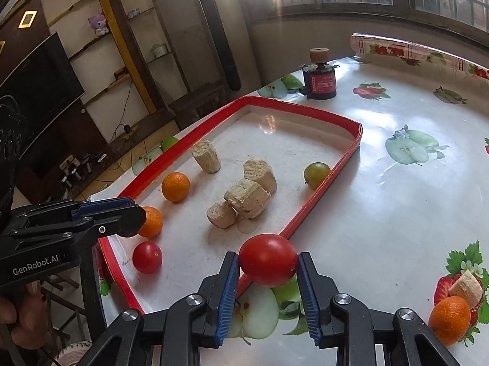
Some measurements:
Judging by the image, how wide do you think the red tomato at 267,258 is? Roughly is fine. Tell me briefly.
Just about 3cm.
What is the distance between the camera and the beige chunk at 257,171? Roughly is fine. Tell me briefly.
It's 21cm away.
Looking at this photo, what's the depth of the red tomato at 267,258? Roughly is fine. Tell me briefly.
The depth is 11cm.
